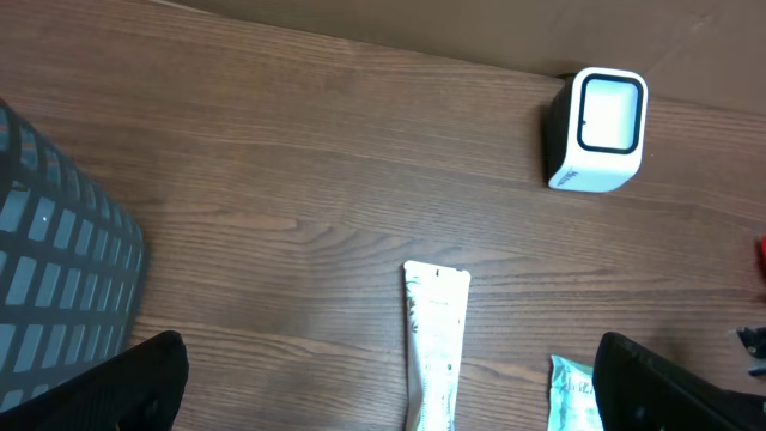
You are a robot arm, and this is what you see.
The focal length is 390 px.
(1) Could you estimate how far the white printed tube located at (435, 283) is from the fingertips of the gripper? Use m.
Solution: 0.330 m.
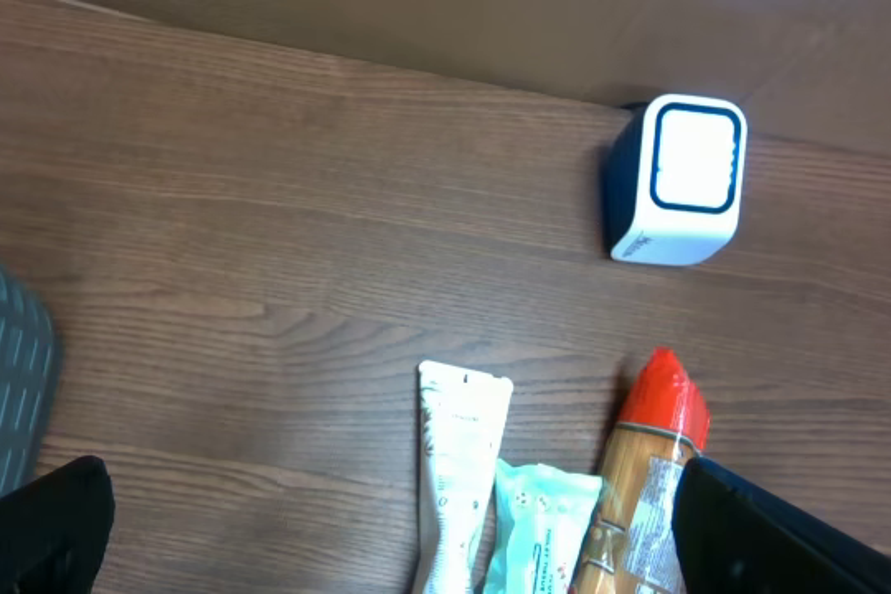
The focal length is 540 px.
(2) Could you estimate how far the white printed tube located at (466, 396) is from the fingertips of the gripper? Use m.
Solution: 0.332 m.
